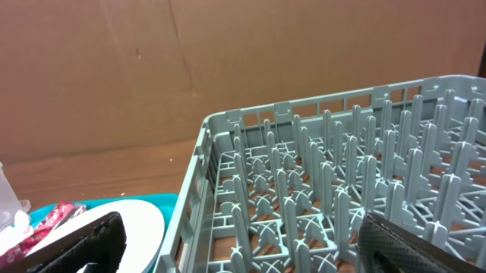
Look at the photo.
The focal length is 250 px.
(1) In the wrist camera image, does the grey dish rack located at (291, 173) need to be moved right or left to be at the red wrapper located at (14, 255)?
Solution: left
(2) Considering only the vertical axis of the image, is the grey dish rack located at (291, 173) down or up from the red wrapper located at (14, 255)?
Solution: up
